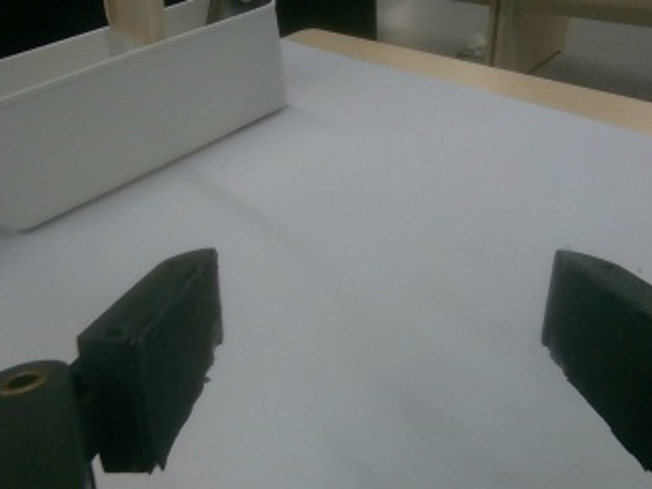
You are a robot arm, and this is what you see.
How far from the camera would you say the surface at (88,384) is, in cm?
Approximately 6.7 centimeters.
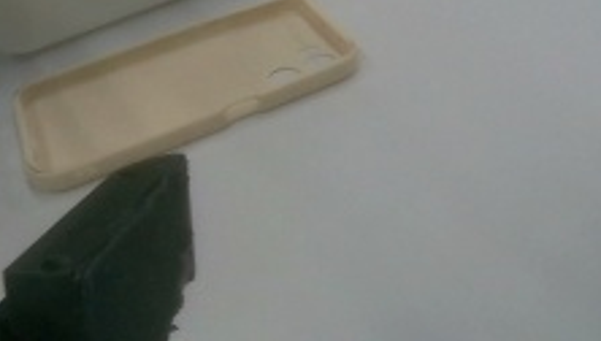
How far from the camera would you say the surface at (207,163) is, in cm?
Approximately 27.1 centimeters.
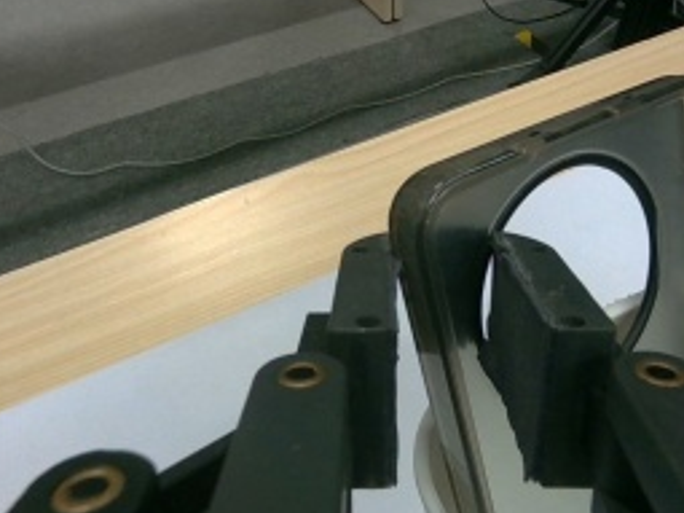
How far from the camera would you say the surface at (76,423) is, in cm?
Approximately 24.1 centimeters.
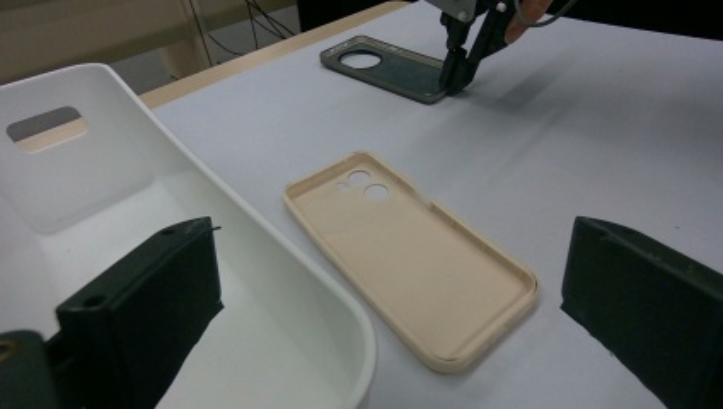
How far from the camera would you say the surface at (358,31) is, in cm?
Approximately 53.3 centimeters.
